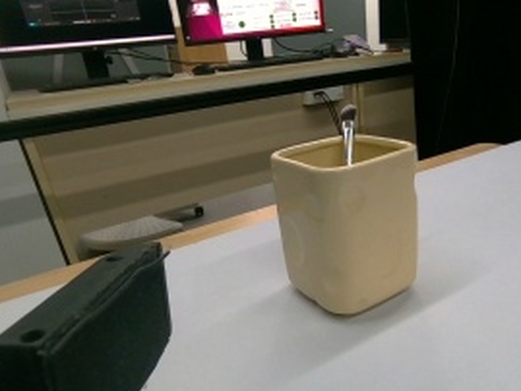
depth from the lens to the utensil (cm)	32.8
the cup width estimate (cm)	9.9
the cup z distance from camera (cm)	26.4
